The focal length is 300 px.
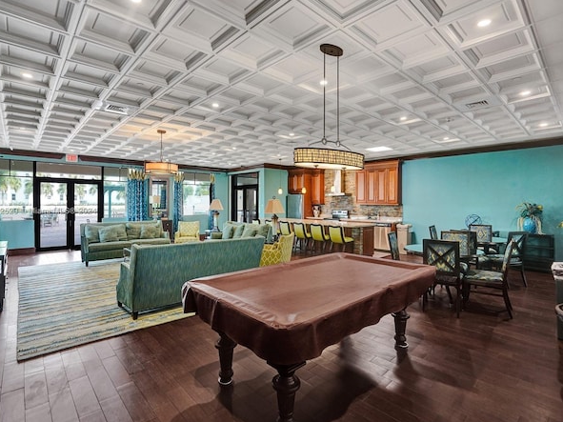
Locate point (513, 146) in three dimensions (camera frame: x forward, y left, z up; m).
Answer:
(7.03, -5.39, 1.51)

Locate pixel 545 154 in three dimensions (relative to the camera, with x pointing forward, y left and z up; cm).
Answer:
(668, -581, 124)

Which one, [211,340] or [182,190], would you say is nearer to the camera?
[211,340]

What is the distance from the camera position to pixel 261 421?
201cm

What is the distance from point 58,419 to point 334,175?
978 centimetres

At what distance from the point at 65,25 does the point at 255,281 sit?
2695 millimetres

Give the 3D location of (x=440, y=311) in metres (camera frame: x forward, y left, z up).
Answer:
(4.11, -2.16, -1.37)

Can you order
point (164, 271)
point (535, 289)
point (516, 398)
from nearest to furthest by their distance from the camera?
point (516, 398) < point (164, 271) < point (535, 289)

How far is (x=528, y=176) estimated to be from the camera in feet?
22.5

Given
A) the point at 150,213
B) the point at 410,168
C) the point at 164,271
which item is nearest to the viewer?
the point at 164,271

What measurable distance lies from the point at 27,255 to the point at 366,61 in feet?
32.0

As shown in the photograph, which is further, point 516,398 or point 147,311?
point 147,311

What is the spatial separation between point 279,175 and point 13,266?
26.6ft

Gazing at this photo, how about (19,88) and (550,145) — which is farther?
(550,145)

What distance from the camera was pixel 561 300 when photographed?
3.26m

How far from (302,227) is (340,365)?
579 centimetres

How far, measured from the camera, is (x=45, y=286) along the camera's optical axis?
16.8 ft

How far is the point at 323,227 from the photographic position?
7.72 meters

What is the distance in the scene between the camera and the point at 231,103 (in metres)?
4.45

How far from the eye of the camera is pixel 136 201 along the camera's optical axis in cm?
1039

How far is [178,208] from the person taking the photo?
451 inches

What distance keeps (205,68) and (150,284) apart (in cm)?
270

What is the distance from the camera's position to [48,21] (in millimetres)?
2453
